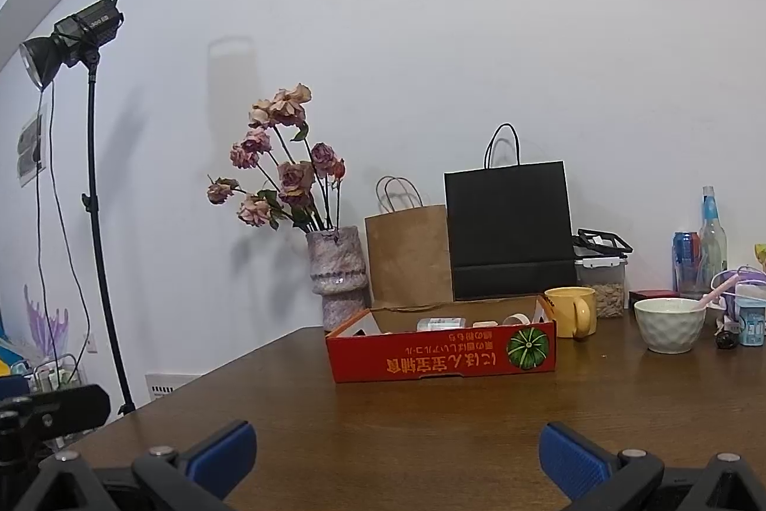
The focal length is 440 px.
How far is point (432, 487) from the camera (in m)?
0.348
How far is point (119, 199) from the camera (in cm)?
133.8
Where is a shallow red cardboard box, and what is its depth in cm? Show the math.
Position in the image: (380, 344)
Endpoints: (328, 350), (554, 332)
Span in the image = √((554 − 328)² + (350 − 332)²) = 227 px
Physical span ≈ 32.4 cm
Depth = focal length × physical span / span in the image = 440 × 32.4 / 227 = 62.8 cm
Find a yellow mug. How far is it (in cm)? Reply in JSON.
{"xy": [573, 304], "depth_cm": 71.5}
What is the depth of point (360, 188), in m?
1.050
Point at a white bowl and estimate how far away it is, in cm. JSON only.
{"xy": [670, 323], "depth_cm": 54.5}
